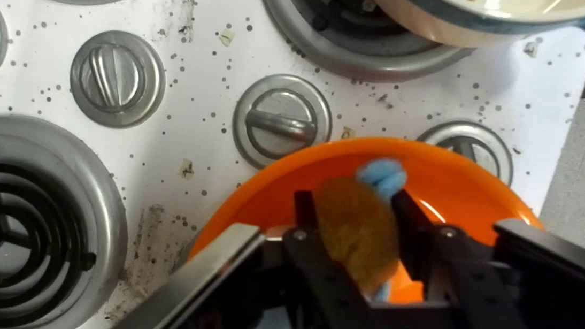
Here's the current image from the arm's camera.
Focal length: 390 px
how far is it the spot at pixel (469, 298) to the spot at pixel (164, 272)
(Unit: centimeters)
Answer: 18.9cm
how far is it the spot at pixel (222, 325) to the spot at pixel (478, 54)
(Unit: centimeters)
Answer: 19.1cm
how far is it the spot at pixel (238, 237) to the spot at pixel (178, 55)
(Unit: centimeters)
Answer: 14.5cm
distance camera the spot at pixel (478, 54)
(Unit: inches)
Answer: 8.2in
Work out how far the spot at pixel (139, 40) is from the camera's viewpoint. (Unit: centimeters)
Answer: 22.2cm
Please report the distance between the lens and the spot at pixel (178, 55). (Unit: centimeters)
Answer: 22.3cm
